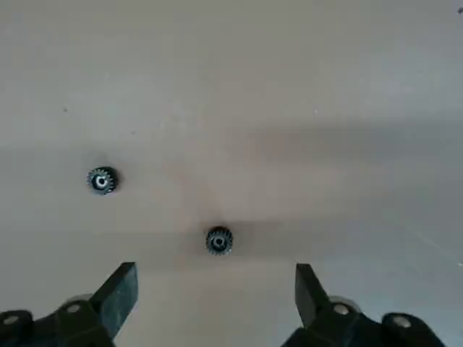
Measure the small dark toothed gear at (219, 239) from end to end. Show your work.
Actual span ≈ 2.3 cm
Edge pixels: (219, 226), (219, 254)
Span in pixels = 254 − 226 = 28 px
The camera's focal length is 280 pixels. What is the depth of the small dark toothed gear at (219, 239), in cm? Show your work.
Depth = focal length × actual span ÷ span in pixels = 280 × 2.3 ÷ 28 = 23.0 cm
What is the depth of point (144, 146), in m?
0.224
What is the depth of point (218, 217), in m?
0.232
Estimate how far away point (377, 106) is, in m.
0.210
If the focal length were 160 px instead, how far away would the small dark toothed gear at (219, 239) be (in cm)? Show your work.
Depth = focal length × actual span ÷ span in pixels = 160 × 2.3 ÷ 28 = 13.1 cm
